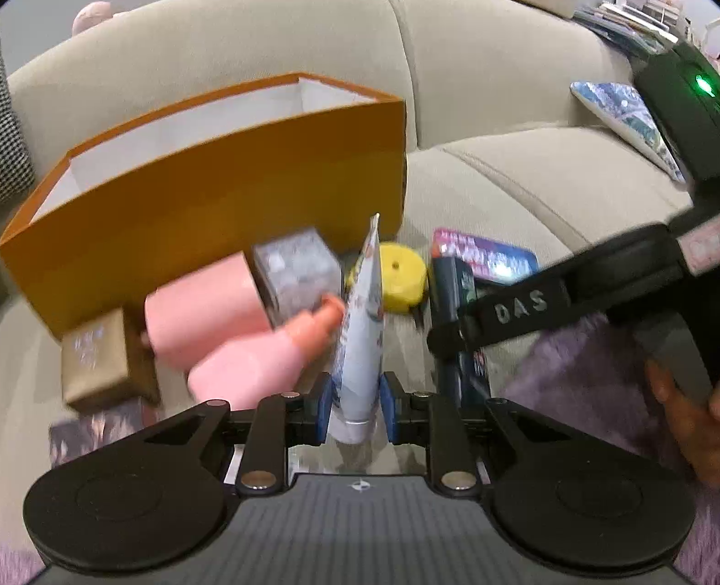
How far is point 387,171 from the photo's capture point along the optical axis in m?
0.235

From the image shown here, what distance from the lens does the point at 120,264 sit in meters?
0.174

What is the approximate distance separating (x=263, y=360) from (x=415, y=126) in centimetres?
41.6

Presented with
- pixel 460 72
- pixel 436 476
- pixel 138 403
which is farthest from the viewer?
pixel 460 72

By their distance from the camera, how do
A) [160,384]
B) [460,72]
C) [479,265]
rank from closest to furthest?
[160,384]
[479,265]
[460,72]

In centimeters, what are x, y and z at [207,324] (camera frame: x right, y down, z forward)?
(-8.8, 1.8, 18.2)

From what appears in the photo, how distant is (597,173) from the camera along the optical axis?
1.347 feet

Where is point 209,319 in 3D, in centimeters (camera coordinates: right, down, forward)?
(-8.6, 1.5, 18.2)

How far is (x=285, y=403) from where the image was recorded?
0.319 ft

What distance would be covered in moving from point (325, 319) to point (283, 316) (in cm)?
3.4

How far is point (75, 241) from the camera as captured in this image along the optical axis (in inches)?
5.81

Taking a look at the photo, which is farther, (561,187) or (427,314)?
(561,187)

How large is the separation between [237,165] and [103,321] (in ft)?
0.440

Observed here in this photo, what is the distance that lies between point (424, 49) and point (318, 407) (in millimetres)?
506

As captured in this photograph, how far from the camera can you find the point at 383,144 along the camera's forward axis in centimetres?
21.9

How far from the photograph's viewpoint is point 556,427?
7.5cm

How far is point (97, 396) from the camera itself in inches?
6.05

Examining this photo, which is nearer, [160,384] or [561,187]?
[160,384]

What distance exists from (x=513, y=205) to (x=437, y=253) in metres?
0.155

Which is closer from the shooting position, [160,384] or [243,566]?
[243,566]

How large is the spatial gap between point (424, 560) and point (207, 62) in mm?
442

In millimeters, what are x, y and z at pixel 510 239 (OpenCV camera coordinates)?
(146, -52, 305)

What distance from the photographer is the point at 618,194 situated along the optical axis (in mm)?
368
